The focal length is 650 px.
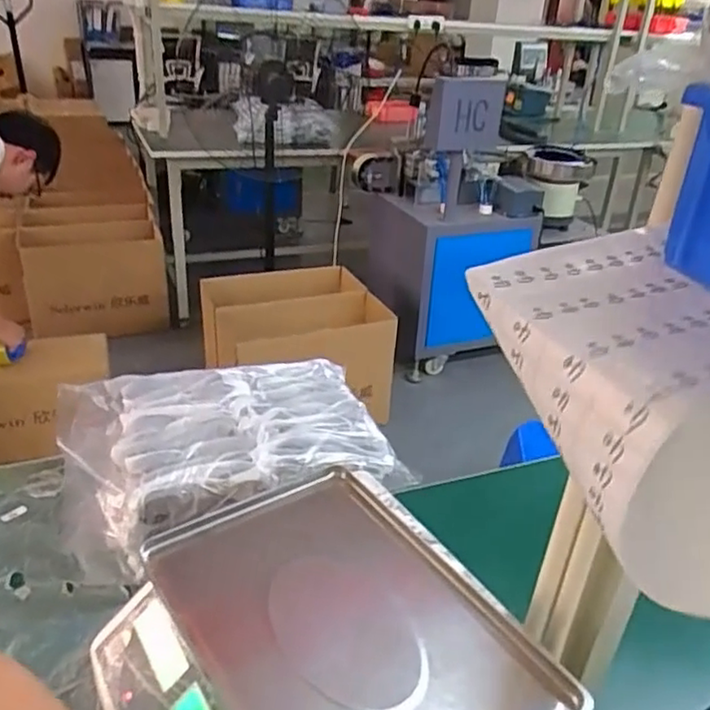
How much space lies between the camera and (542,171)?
244.8 centimetres

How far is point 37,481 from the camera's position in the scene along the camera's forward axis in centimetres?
74.3

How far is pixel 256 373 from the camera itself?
0.74m

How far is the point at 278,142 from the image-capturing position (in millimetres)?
2703

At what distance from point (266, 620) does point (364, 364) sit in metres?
1.76

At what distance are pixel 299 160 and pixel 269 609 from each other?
8.009ft

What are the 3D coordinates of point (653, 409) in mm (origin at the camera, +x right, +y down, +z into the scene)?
(92, 17, 201)

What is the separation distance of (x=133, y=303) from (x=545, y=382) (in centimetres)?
269.4

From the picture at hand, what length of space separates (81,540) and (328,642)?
0.27 metres

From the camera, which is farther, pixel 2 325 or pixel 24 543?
pixel 2 325

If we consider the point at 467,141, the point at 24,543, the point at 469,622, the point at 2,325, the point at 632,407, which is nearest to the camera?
the point at 632,407

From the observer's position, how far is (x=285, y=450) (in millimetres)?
628

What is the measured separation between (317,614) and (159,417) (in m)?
0.28

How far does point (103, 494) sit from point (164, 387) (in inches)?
5.93

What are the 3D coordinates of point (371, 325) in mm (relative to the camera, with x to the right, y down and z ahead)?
(55, -99, 2156)

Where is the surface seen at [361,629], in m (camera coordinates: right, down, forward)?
(0.005, 0.198, 0.469)

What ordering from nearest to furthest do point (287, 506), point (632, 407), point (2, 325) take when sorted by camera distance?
1. point (632, 407)
2. point (287, 506)
3. point (2, 325)

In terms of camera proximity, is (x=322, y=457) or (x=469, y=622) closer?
(x=469, y=622)

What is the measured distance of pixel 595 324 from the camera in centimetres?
24.1

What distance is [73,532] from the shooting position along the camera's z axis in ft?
1.96

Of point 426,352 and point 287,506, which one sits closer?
point 287,506

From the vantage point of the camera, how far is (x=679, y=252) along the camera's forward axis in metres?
0.29

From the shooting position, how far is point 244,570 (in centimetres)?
51.0
